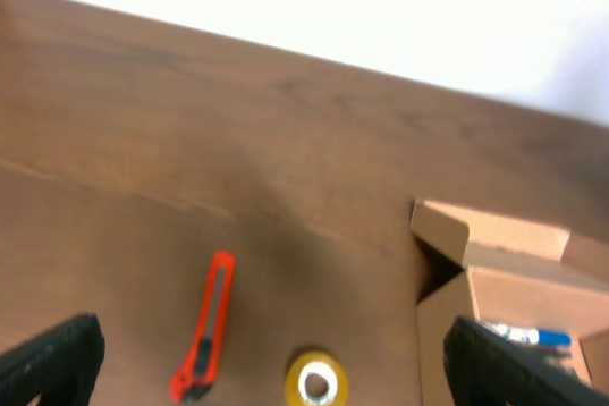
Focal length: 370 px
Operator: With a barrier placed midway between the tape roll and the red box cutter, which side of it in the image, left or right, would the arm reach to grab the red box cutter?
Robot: Left
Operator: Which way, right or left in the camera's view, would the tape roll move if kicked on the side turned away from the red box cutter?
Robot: Left
